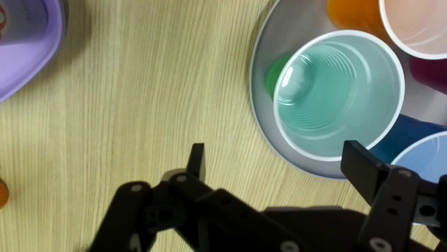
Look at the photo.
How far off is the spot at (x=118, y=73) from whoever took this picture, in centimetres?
28.7 centimetres from the camera.
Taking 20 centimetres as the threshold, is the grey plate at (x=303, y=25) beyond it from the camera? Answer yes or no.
Yes
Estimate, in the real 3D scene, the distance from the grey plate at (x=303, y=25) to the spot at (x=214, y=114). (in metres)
My estimate is 0.139 metres.
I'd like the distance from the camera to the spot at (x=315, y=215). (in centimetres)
Maybe 9.3 centimetres.
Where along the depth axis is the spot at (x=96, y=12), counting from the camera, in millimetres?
I'd estimate 264 millimetres.
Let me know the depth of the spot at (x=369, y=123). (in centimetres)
23.0 centimetres.
